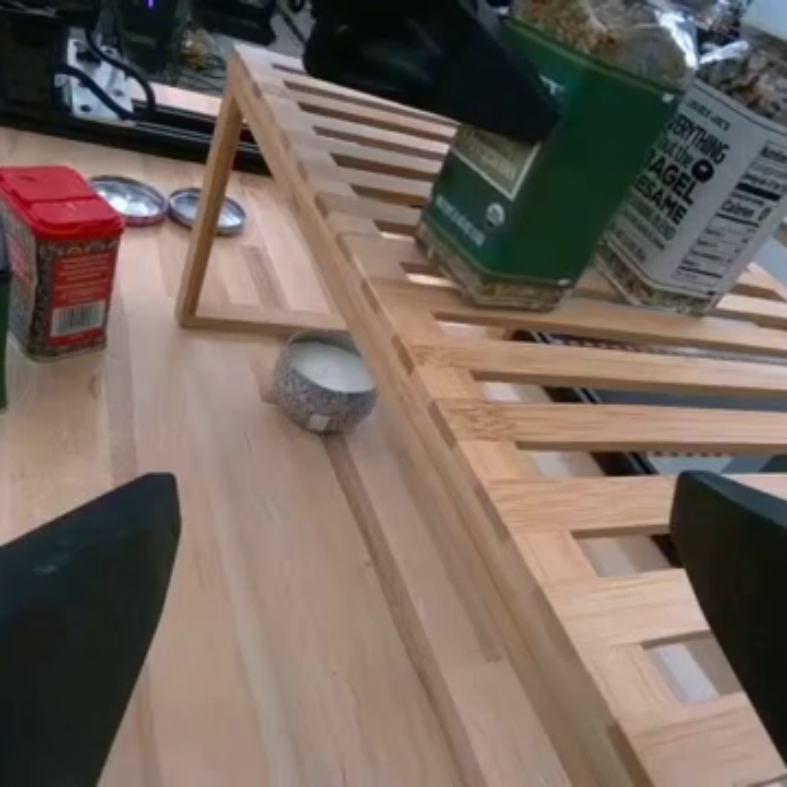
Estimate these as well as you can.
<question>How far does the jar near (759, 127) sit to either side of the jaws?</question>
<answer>Right: 11.6cm.</answer>
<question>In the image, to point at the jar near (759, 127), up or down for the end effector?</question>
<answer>Up.</answer>
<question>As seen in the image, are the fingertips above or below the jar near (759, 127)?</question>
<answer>Below.</answer>
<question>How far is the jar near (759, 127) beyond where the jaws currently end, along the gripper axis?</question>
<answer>Approx. 14.5cm.</answer>
